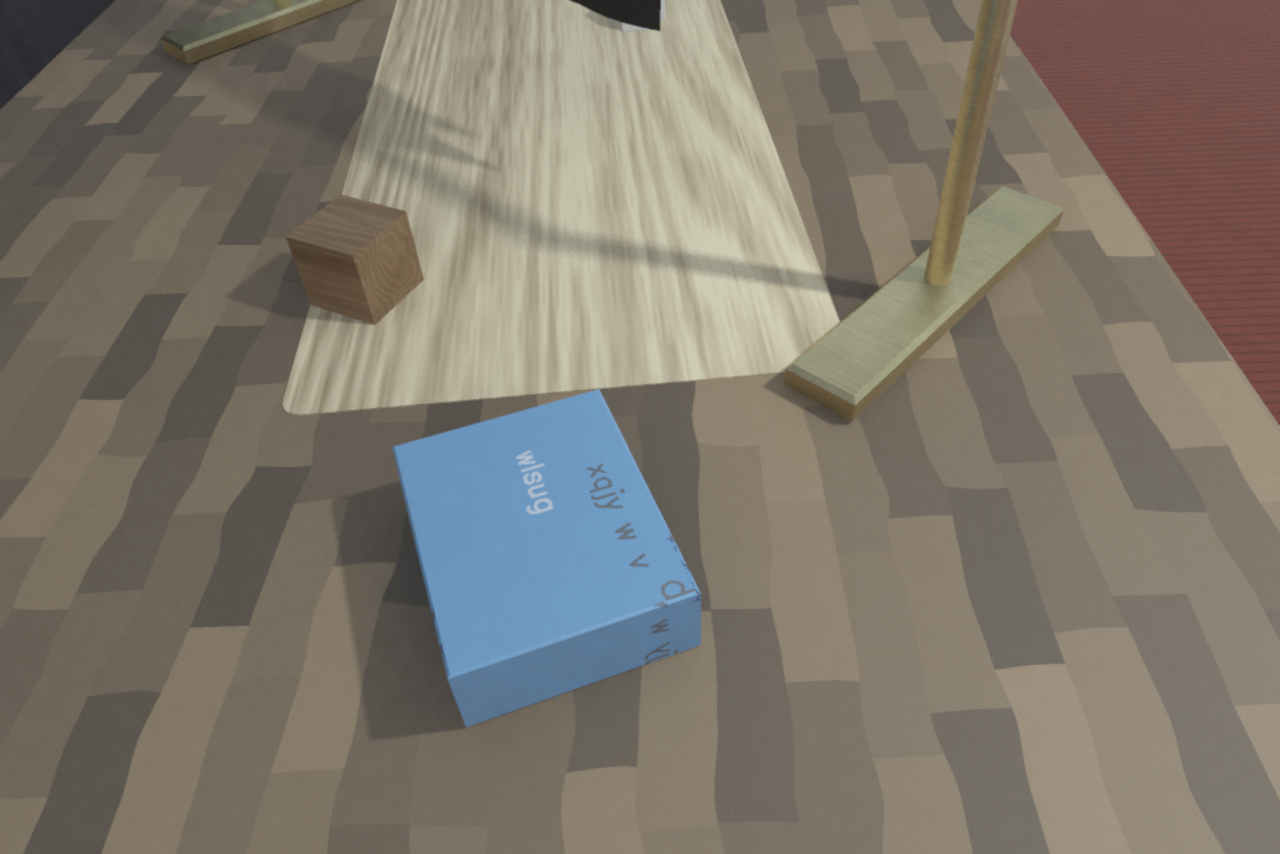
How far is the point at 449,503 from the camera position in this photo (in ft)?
0.897

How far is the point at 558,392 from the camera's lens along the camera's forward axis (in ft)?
1.133

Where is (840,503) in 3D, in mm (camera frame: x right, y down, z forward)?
(66, 25, 302)

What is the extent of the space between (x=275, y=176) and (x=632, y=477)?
0.995ft

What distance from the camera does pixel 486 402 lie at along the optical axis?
0.344 metres

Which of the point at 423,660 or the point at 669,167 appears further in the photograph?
the point at 669,167

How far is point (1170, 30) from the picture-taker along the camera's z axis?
216.9cm

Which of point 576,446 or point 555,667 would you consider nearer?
point 555,667

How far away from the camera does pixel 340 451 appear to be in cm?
32.9

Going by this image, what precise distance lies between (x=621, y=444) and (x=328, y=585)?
0.102m

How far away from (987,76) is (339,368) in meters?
0.256

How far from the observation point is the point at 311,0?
0.610 metres

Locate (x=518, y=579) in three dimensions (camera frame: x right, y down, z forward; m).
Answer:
(-0.033, 0.042, 0.253)

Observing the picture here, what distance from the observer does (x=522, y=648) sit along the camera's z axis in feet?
0.779

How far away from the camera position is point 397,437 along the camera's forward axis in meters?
0.333

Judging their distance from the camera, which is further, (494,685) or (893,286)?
(893,286)

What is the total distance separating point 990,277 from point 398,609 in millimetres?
257
